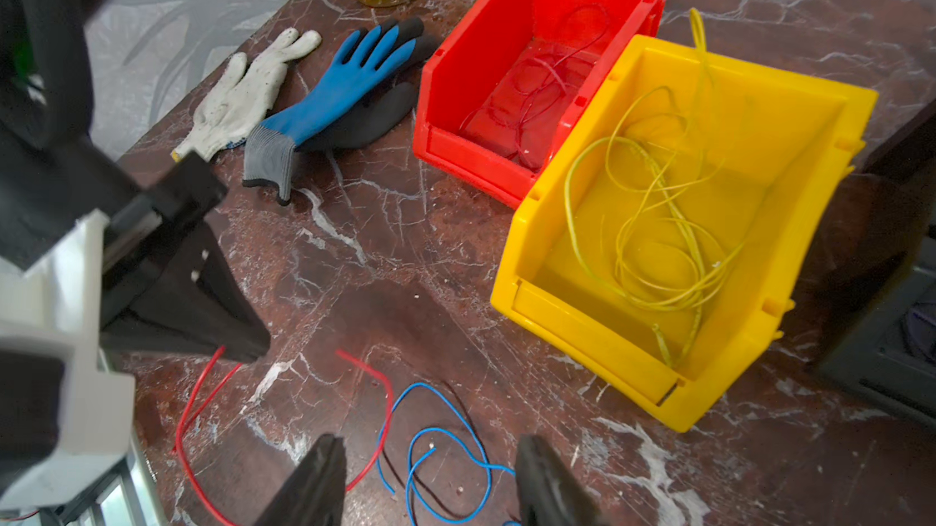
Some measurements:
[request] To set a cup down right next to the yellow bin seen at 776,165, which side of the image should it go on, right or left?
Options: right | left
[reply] right
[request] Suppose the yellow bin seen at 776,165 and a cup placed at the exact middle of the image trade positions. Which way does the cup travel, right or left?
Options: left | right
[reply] right
